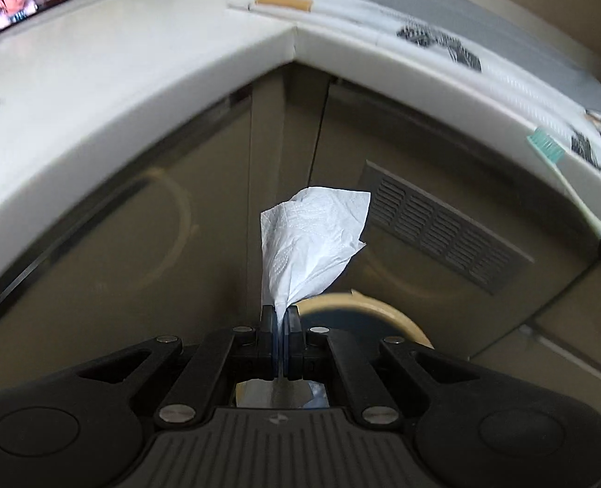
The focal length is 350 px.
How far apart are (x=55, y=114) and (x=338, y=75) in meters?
0.246

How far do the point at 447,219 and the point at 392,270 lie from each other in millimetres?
130

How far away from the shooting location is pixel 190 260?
37.4cm

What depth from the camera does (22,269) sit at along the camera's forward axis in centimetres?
16.2

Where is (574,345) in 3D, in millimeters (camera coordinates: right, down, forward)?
(392, 146, 366)

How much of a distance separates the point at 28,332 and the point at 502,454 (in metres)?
0.268

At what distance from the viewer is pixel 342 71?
0.296 m

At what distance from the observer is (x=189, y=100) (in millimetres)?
223

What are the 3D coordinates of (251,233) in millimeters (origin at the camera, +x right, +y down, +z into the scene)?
(-69, -15, 494)

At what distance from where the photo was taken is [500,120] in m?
0.244

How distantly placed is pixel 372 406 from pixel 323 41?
0.307 m

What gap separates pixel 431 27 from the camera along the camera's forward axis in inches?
12.89

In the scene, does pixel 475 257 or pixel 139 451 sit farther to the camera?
pixel 475 257

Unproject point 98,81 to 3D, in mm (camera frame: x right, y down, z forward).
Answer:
(-140, -113, 194)

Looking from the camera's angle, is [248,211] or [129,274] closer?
[129,274]

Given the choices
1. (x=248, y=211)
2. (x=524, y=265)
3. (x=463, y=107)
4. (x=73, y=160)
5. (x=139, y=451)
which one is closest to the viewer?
(x=139, y=451)

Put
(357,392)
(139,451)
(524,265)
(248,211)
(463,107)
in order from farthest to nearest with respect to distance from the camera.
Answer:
1. (248,211)
2. (524,265)
3. (463,107)
4. (357,392)
5. (139,451)

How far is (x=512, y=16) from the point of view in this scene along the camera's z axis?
1.724 ft

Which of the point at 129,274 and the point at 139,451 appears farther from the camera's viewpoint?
the point at 129,274

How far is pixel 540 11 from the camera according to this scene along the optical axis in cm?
48.7

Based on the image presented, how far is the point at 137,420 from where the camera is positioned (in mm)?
55

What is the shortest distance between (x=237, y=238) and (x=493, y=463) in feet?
1.418

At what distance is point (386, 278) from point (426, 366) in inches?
16.54
